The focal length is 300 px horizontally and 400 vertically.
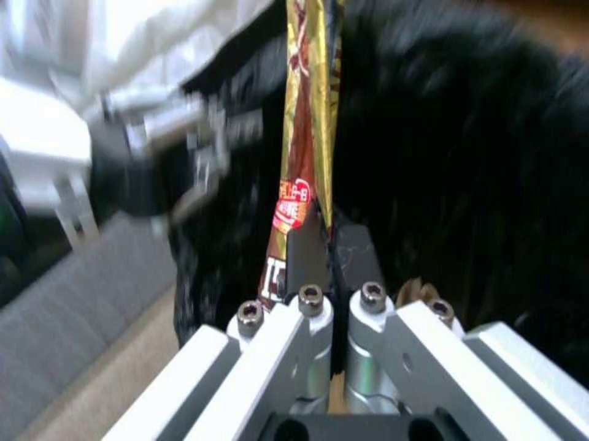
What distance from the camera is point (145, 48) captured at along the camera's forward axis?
42.2 cm

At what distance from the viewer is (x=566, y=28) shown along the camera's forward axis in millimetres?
741

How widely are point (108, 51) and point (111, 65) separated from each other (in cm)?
1.5

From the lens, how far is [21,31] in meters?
0.34

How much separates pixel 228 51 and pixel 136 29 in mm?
190

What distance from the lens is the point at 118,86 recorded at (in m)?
0.42

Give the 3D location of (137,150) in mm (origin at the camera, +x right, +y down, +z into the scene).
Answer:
(-87, -29, 162)

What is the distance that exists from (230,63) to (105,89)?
24.1cm

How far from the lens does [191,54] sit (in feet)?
1.51

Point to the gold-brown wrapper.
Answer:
(310, 111)

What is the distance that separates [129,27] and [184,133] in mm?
306

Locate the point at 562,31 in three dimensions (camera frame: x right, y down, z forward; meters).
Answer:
(0.664, -0.356, 0.741)

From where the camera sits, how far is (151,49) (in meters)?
0.43

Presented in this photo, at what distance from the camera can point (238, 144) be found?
202 millimetres

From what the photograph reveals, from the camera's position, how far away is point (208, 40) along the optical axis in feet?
1.55
